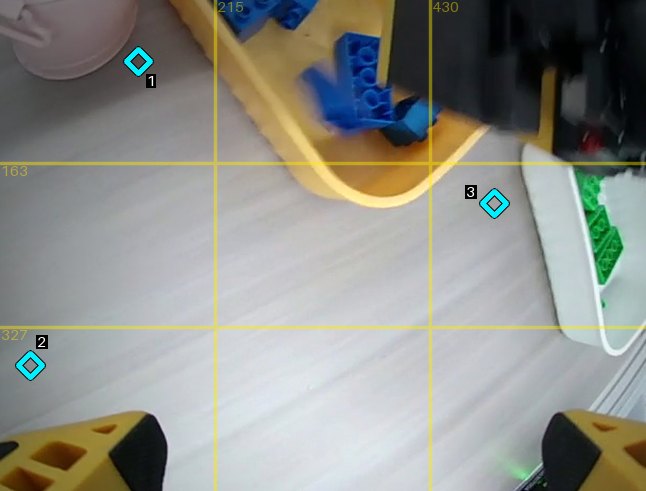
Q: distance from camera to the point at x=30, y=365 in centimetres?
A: approximately 21.3 cm
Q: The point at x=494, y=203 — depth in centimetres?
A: approximately 36.8 cm
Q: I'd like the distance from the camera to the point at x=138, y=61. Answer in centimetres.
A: approximately 24.5 cm
